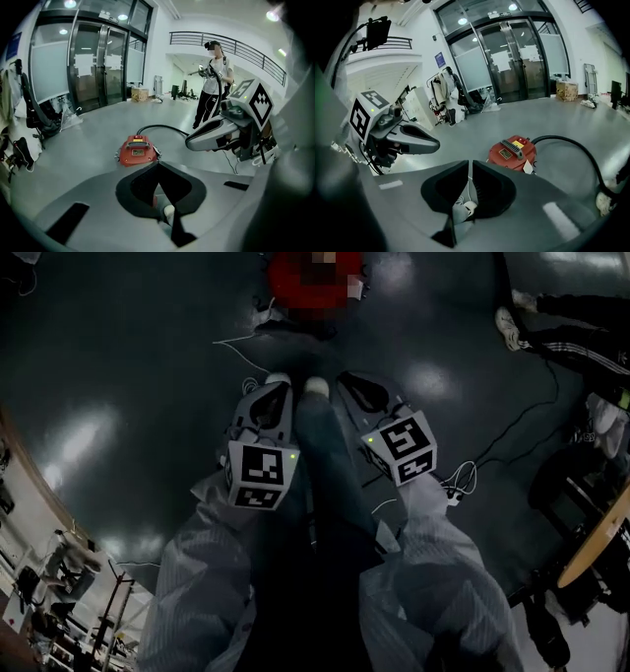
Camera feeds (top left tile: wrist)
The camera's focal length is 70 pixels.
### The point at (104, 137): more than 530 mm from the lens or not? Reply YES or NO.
YES

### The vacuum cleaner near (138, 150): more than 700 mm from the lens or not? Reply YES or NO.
NO

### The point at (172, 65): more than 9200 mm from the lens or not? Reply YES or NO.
NO

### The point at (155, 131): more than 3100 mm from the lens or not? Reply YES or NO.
NO

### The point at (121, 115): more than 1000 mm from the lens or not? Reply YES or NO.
YES

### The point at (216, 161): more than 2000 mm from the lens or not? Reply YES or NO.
NO

